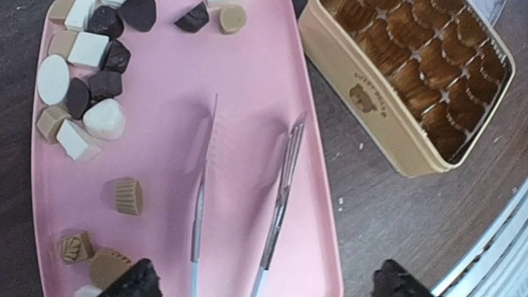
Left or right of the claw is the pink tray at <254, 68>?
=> left
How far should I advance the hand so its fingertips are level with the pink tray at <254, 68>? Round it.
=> approximately 7in
